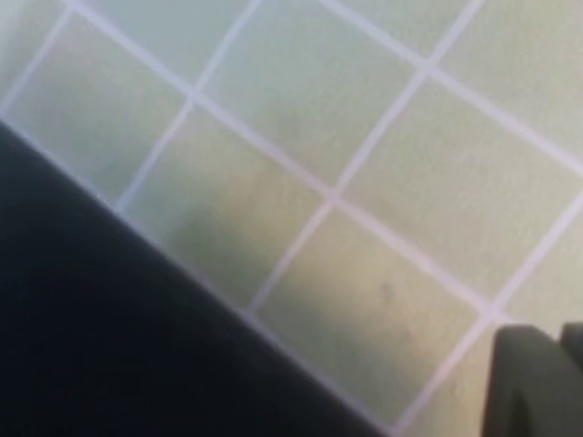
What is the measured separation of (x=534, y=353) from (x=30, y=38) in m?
0.194

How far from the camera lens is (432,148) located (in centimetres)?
22.1

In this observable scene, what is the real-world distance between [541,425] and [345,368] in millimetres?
131

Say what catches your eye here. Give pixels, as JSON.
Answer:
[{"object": "lid", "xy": [65, 348]}]

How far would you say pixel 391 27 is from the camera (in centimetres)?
22.6

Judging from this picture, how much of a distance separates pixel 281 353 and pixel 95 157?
7.8 cm

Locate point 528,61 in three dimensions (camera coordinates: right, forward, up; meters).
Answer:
(0.058, 0.217, 0.039)

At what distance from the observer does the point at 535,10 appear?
21.7 centimetres

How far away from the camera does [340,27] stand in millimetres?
229

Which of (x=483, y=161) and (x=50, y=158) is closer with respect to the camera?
(x=483, y=161)

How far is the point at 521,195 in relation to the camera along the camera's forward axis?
0.216 meters

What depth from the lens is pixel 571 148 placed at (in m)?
0.213

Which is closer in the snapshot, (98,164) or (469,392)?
(469,392)

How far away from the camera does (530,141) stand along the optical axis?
216mm

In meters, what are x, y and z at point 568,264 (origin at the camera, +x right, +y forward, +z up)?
(0.066, 0.212, -0.011)

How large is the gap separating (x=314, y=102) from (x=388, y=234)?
0.041m

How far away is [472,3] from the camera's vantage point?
0.726 feet
